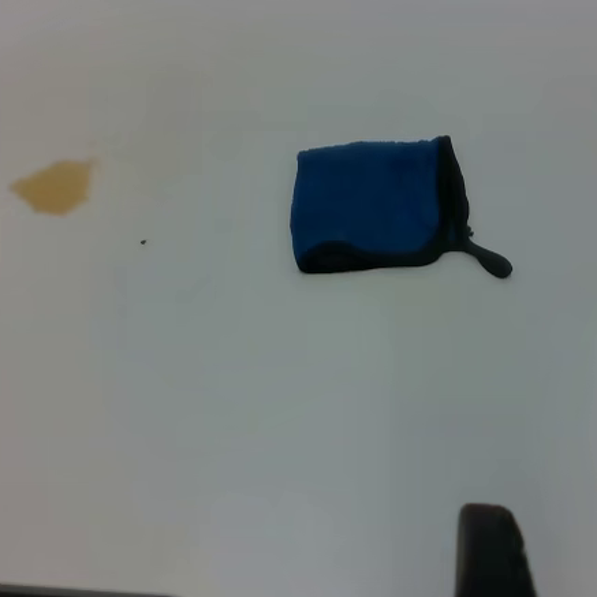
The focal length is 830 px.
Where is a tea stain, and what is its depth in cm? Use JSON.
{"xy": [56, 187], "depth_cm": 62.9}
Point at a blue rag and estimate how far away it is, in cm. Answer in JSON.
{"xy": [370, 205], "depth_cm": 59.2}
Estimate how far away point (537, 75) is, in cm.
67.3
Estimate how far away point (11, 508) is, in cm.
50.0
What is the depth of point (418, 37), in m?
0.70
